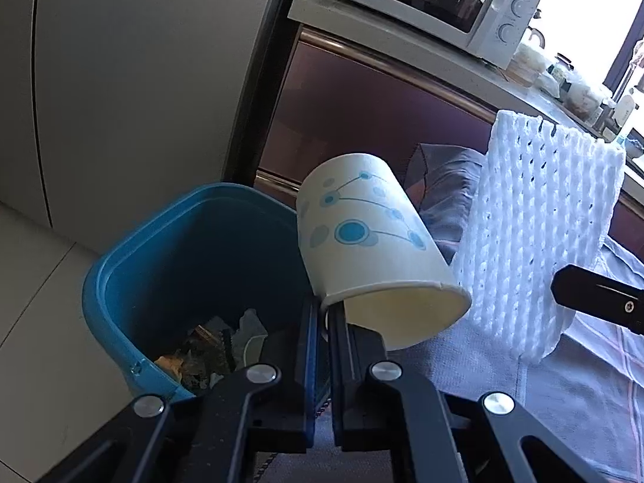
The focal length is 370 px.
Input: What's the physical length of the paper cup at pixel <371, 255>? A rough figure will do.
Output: Best guess, 9 cm.
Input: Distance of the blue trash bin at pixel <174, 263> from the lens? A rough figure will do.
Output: Somewhere near 32 cm.
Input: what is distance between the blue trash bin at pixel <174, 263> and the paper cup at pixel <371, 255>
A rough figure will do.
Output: approx 26 cm
